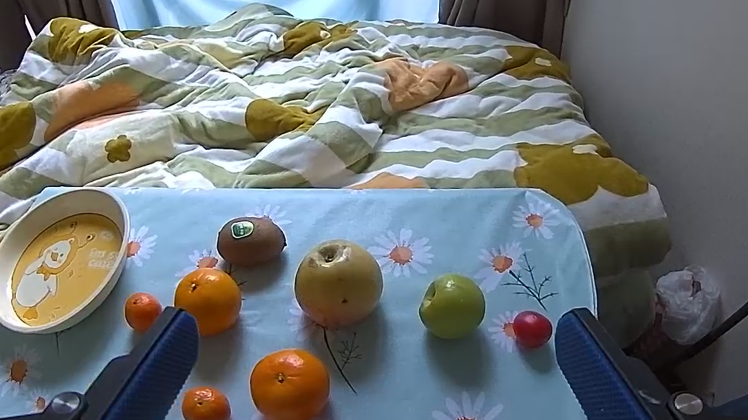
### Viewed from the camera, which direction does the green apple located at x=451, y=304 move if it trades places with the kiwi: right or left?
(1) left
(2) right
(1) left

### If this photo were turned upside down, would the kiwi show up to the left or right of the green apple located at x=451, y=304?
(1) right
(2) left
(1) right

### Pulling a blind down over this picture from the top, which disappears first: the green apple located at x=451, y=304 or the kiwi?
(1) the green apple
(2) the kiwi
(2) the kiwi

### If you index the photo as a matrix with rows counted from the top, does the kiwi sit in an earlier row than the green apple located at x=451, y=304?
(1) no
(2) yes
(2) yes

